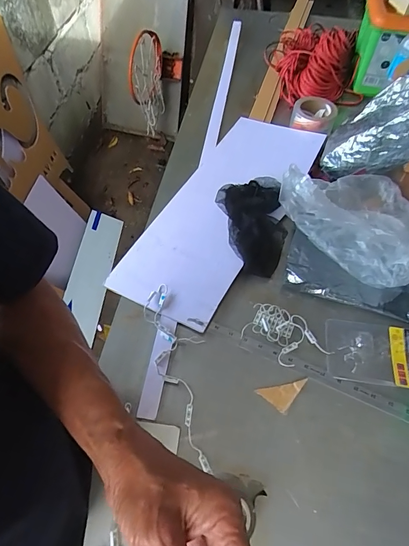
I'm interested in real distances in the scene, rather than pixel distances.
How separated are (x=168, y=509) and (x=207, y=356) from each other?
342 mm

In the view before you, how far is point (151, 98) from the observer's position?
1716mm

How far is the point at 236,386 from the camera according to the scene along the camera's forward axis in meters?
0.538

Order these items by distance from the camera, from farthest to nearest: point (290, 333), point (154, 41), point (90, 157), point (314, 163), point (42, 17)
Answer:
point (90, 157)
point (154, 41)
point (42, 17)
point (314, 163)
point (290, 333)

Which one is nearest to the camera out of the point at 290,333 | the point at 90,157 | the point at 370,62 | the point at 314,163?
the point at 290,333

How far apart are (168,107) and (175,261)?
1638mm

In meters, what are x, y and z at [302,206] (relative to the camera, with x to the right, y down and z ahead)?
(0.182, -0.123, 0.660)

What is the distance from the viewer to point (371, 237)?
62.8 cm

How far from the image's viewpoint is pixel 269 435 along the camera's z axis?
0.502 m

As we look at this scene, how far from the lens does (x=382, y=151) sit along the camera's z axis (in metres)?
0.698

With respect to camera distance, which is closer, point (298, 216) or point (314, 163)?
point (298, 216)

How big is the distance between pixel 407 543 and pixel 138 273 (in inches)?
21.01

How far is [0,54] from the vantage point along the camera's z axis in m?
1.193

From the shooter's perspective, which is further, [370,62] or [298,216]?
[370,62]

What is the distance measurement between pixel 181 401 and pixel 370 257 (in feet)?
1.295

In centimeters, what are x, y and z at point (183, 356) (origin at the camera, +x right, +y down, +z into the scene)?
(-3.4, 13.3, 56.8)

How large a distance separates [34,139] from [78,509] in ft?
4.680

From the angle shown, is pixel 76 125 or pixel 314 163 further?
pixel 76 125

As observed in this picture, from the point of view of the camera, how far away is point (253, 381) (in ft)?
1.767

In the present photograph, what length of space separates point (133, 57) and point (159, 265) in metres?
1.303

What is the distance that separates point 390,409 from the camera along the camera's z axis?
1.698 feet

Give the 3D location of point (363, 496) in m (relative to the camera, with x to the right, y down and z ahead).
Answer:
(0.207, 0.290, 0.464)

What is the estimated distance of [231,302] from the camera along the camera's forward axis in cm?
60.5
